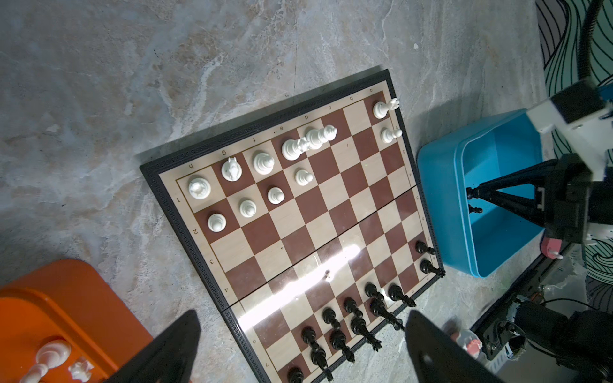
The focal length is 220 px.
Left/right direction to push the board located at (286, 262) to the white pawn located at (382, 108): right.
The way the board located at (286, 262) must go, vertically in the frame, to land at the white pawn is up.
